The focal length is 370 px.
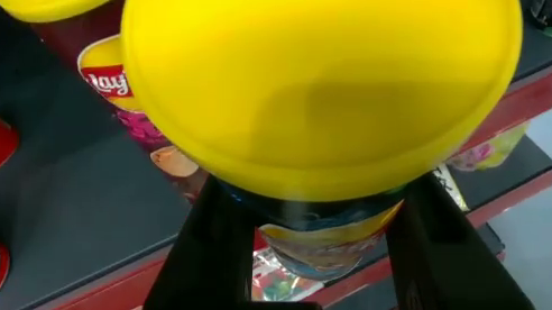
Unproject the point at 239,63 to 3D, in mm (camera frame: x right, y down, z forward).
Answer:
(-6, -15, 62)

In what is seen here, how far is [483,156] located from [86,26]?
2.317ft

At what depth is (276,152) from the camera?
0.055 meters

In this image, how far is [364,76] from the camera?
0.058 m

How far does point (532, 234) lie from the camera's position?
1122 mm

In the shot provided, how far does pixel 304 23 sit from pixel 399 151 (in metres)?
0.028

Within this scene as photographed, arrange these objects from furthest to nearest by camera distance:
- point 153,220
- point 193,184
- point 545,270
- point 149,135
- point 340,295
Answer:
point 545,270
point 340,295
point 153,220
point 193,184
point 149,135

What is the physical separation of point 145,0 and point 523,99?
0.367 meters

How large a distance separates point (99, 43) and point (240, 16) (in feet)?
0.390

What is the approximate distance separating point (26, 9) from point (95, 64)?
0.033m

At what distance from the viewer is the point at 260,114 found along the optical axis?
5.8 cm

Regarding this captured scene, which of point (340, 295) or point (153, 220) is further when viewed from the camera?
point (340, 295)

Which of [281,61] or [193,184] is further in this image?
[193,184]

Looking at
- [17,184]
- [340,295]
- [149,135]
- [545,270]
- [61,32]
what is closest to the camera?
[61,32]

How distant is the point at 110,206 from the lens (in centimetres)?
34.0

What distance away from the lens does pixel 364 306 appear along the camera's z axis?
98.5cm

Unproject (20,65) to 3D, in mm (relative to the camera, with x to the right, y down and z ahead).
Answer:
(-309, -109, 454)

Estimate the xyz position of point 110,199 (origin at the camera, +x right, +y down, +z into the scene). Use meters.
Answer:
(-0.151, 0.041, 0.344)

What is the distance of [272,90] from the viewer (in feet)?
0.196

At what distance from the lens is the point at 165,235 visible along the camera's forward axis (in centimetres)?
31.2

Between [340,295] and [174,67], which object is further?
[340,295]

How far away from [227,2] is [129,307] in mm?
319

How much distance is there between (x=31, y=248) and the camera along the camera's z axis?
33.3 centimetres
